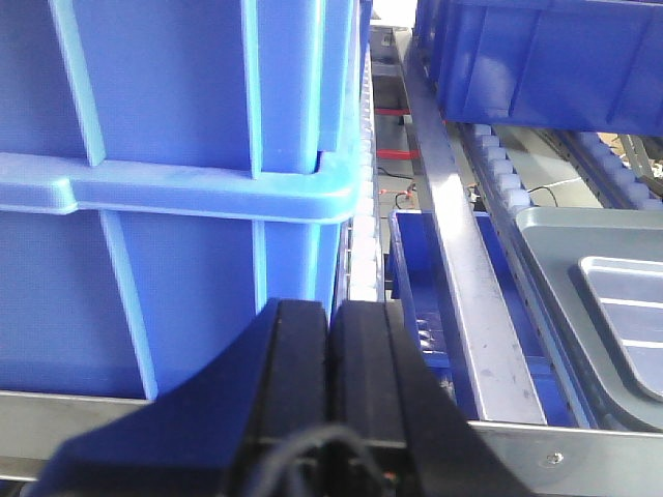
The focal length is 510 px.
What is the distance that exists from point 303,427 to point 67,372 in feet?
0.903

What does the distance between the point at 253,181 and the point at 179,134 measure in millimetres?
38

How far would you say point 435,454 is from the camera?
0.066 metres

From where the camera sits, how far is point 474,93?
26.46 inches

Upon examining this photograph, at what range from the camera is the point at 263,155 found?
0.225 metres

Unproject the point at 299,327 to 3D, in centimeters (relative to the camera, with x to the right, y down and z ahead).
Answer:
(-0.4, 2.0, 10.1)

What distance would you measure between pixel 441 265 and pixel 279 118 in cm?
25.2

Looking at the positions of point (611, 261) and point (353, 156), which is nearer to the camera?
point (353, 156)

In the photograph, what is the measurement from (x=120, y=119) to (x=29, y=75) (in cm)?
3.7

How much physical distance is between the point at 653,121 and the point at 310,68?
62.9 cm

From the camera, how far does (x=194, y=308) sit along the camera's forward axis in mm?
272

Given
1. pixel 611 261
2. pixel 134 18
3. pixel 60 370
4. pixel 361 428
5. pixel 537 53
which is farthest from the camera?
pixel 537 53

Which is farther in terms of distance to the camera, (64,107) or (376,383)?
(64,107)

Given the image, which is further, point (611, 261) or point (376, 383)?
point (611, 261)

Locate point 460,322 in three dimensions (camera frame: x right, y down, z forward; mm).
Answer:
(100, 69, 360)

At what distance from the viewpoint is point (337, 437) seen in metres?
0.072

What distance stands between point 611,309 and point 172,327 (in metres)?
0.317

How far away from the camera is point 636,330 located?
1.199 feet

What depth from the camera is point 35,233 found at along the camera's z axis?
242mm

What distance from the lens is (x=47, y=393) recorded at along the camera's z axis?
0.312 meters

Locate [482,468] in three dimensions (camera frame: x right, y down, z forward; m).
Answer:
(0.020, 0.030, 0.063)

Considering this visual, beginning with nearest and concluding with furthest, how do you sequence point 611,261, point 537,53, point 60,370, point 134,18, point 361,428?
point 361,428 → point 134,18 → point 60,370 → point 611,261 → point 537,53

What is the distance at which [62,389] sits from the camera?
311mm
